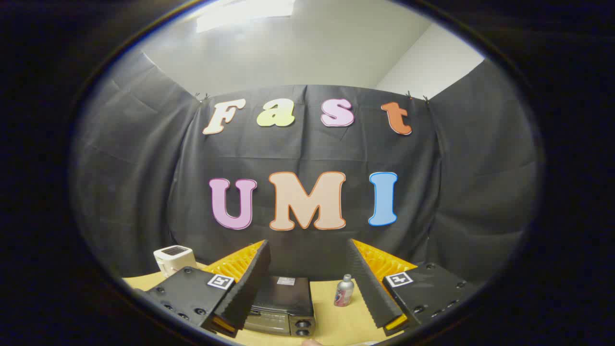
- Identify the one closer to the camera: the spot at pixel column 385, row 95 or the spot at pixel column 181, row 220.
- the spot at pixel column 181, row 220
- The spot at pixel column 348, row 112: less than 140 centimetres from camera? Return a boolean.
- true
- Estimate the true distance between the spot at pixel column 208, row 96 and the spot at pixel column 348, row 112. [centimetres] Round it.
- 114 centimetres
- Distance of the spot at pixel column 300, row 107 from the lens (centimetres)? Round it.
- 81 centimetres
